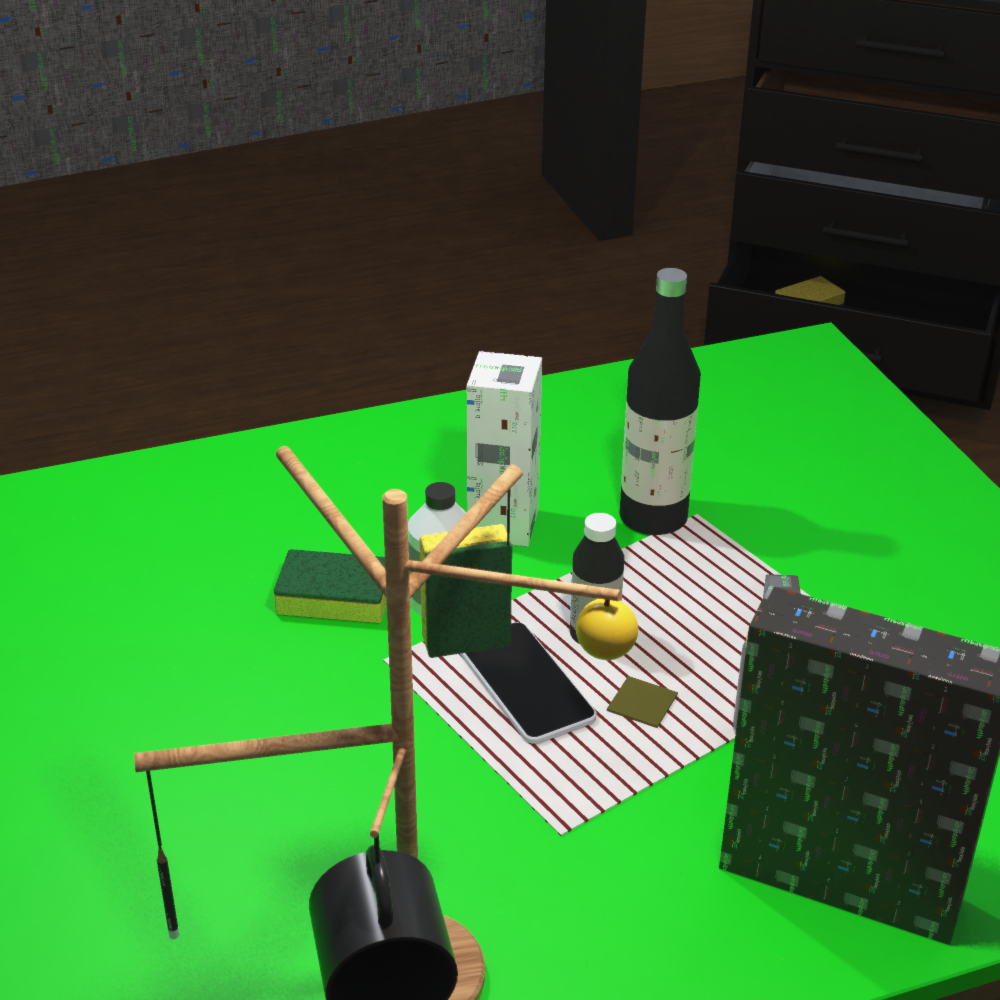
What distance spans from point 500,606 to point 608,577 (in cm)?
40.8

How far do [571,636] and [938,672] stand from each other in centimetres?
51.6

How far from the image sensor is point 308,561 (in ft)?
5.78

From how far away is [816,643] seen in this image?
4.228ft

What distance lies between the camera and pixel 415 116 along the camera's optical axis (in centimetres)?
432.9

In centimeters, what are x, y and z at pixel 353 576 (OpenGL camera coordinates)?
(-15.1, -7.9, -174.2)

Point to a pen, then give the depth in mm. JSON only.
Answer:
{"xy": [167, 894], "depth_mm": 1250}

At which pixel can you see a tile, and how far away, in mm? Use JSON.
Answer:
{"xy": [642, 701], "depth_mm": 1632}

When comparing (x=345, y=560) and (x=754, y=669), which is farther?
(x=345, y=560)

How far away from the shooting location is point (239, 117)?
4146mm

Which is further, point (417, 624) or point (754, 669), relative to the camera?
point (417, 624)

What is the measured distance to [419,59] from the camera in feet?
14.01

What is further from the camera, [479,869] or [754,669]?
[479,869]

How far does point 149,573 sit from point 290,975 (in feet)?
1.83

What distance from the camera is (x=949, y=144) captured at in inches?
113.08

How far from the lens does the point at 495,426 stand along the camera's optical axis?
175.1cm

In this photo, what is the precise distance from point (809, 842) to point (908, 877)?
0.08 meters

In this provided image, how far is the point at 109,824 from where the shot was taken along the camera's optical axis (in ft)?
4.94

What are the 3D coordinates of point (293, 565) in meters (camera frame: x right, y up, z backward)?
(-0.215, -0.068, -1.756)
